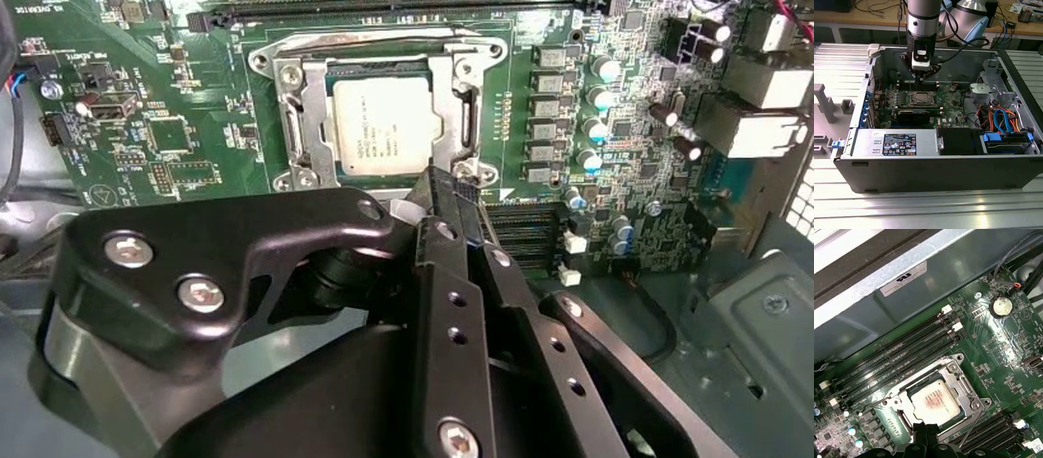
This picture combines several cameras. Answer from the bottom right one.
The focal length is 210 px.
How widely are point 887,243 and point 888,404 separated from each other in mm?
179

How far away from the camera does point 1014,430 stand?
0.22 m

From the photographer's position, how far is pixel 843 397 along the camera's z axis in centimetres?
21.7

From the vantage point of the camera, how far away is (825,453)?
21.8 centimetres

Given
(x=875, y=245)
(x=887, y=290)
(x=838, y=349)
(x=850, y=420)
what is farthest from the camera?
(x=850, y=420)

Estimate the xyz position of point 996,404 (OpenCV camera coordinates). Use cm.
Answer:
(7.2, 6.6, 23.0)

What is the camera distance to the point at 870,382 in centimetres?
22.5

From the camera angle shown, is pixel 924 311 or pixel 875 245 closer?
pixel 875 245

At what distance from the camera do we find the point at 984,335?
233 millimetres

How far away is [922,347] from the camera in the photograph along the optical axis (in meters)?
0.23

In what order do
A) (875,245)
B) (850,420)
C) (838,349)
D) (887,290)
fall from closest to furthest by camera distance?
(875,245), (887,290), (838,349), (850,420)

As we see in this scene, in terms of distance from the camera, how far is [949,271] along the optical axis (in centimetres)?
16.3

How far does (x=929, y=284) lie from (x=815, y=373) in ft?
0.51

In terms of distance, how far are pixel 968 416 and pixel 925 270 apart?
158 millimetres

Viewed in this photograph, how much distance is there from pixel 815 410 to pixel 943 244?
21.2cm

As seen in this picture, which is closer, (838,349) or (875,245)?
(875,245)

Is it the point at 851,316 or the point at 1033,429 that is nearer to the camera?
the point at 851,316

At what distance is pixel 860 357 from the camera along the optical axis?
227 mm

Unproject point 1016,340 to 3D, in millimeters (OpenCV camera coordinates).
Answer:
(94, -3, 234)

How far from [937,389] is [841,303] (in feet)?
0.52

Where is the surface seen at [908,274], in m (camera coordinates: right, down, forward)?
(-0.011, -0.039, 0.120)

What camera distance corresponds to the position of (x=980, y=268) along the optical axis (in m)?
0.21

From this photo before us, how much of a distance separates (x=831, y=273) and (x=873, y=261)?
1.7 centimetres
